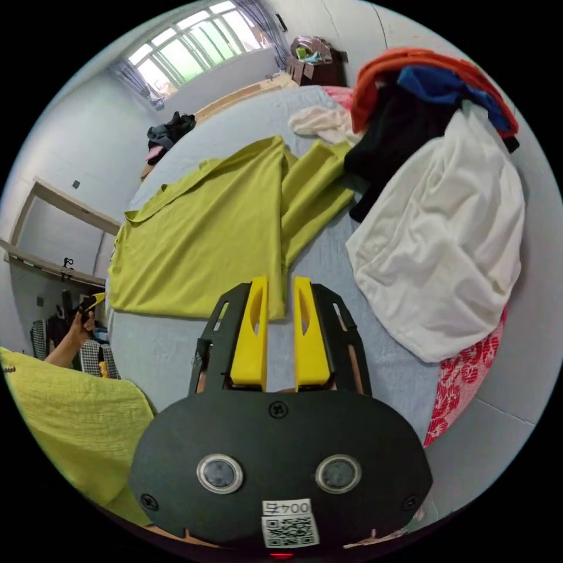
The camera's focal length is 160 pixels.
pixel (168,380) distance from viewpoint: 25.9 cm
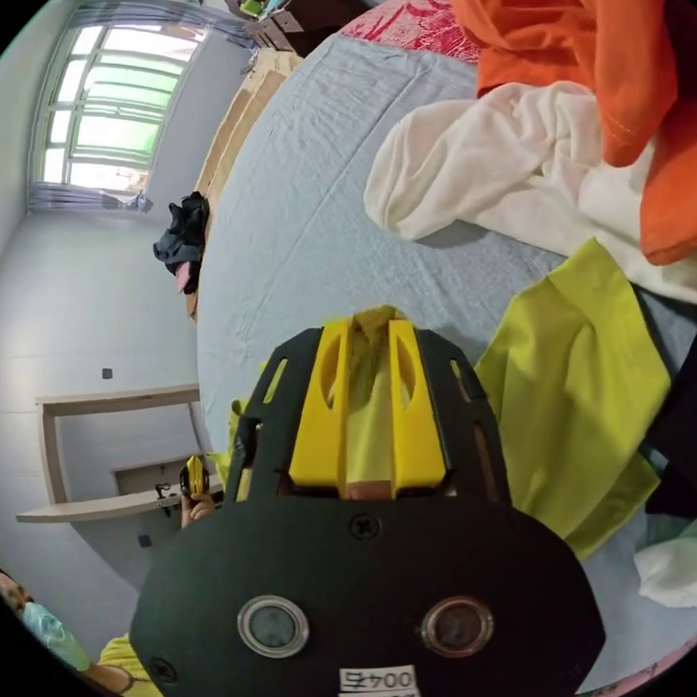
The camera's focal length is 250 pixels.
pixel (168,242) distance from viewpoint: 164.6 cm
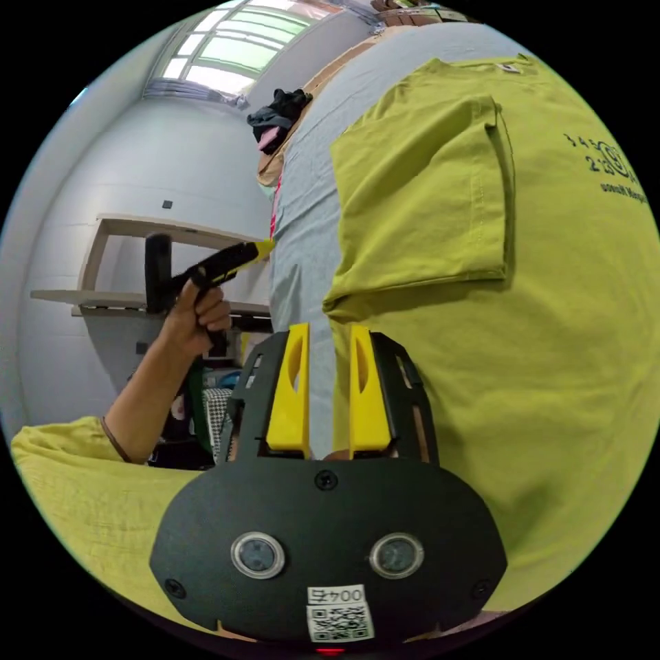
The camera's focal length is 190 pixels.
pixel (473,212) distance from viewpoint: 10.2 cm
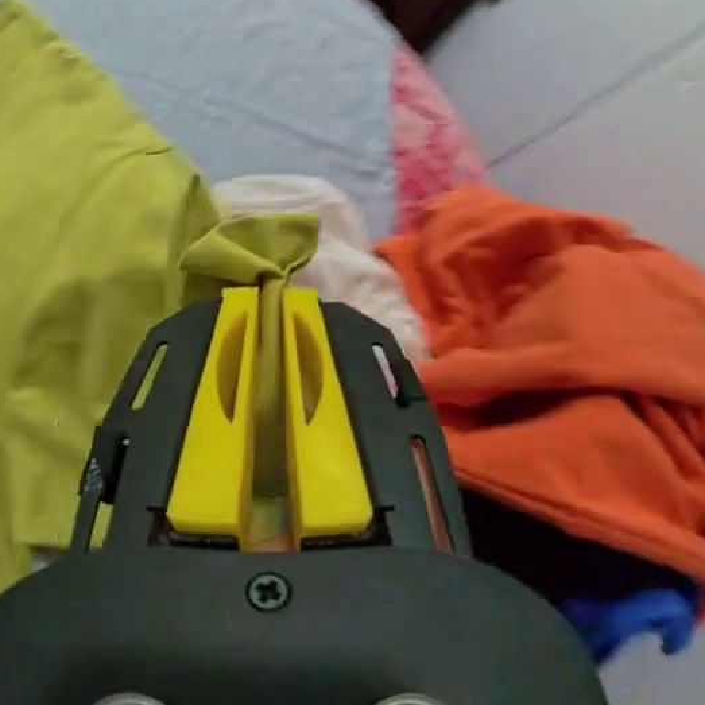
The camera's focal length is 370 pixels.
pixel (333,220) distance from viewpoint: 26.4 cm
